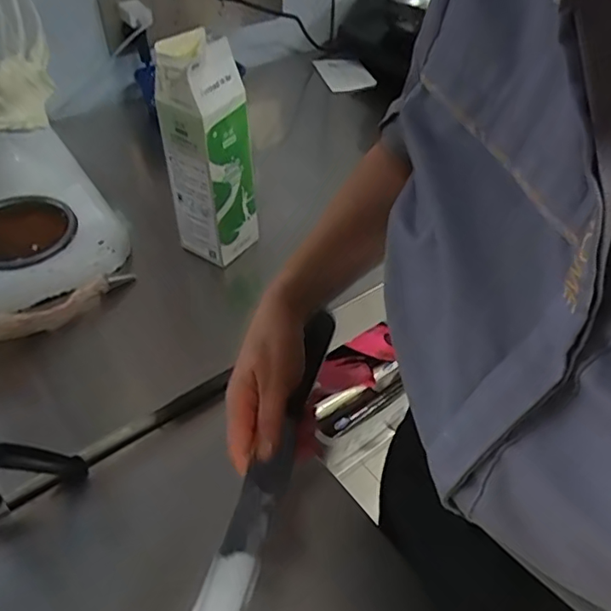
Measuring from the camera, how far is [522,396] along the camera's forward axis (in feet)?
0.709

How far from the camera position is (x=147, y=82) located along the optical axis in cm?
92.0

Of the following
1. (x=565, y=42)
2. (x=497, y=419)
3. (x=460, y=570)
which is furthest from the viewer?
(x=460, y=570)

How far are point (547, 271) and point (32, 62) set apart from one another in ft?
1.575

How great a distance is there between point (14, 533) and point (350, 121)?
3.128ft

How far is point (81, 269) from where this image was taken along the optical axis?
677 mm

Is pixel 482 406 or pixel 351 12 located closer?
pixel 482 406

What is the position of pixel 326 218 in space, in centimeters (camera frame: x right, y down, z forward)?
(1.6, -6.8, 44.3)

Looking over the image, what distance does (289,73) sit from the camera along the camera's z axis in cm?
119.1

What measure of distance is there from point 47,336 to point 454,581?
0.477 m

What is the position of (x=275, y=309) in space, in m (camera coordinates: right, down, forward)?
(-0.022, 0.003, 0.411)

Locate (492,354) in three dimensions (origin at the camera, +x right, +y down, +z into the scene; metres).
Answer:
(0.076, 0.020, 0.231)

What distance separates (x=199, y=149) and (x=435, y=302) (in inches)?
15.47

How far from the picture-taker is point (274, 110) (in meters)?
1.170

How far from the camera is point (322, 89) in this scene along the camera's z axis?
1.210 metres

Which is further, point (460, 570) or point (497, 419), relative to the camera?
point (460, 570)

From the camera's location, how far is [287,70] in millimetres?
1181

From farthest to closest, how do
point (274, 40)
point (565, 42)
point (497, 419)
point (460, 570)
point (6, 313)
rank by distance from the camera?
point (274, 40) > point (6, 313) > point (460, 570) > point (497, 419) > point (565, 42)

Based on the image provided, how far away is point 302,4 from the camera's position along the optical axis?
1.041m

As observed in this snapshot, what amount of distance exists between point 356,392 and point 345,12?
0.779 meters

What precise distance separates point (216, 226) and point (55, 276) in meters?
0.196

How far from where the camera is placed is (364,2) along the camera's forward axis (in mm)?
1156

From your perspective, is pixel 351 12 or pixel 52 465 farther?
pixel 351 12
